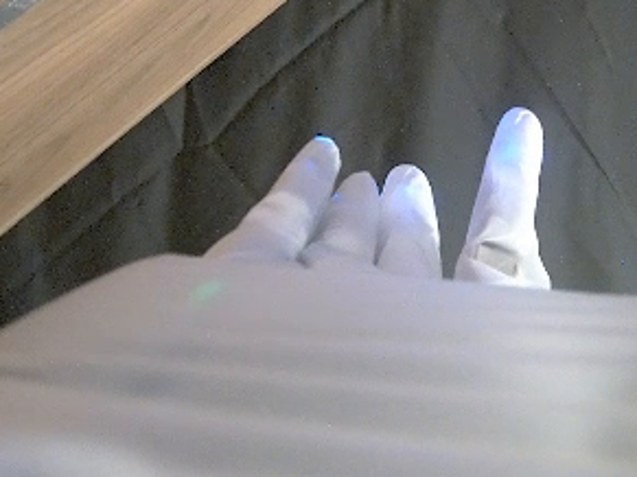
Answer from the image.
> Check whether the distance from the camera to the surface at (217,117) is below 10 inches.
Nope
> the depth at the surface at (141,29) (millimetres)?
457 millimetres
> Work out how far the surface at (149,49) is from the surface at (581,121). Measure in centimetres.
51.3 centimetres
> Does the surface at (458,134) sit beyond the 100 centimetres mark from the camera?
Nope
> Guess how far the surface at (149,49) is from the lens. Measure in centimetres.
49.3 centimetres
